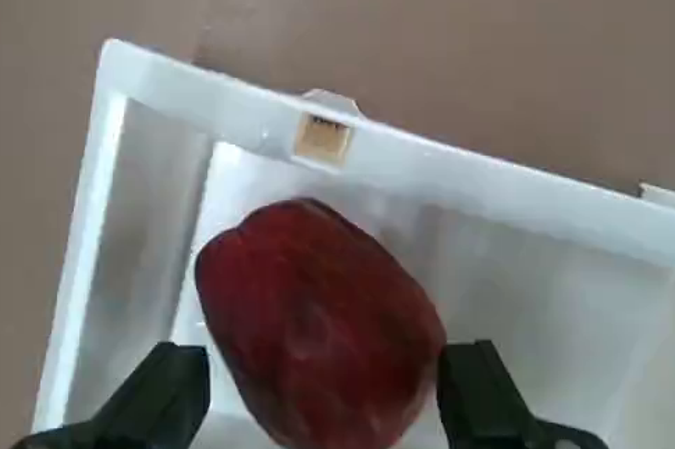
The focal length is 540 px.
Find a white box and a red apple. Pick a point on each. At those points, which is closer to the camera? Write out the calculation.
White box: pixel (469, 177), depth ≈ 9.9 cm
Red apple: pixel (319, 324), depth ≈ 14.2 cm
Depths: 9.9 < 14.2
Closer to the camera: white box
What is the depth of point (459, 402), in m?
0.112
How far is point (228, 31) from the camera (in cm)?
19.8
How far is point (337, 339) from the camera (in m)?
0.140
